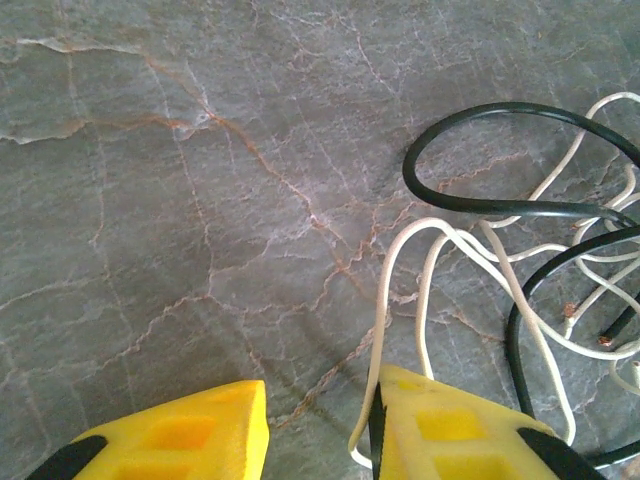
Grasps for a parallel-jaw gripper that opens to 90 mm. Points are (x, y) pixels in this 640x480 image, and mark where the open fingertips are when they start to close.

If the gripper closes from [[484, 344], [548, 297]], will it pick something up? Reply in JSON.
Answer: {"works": true}

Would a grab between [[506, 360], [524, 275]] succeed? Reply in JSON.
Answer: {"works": false, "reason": "slips"}

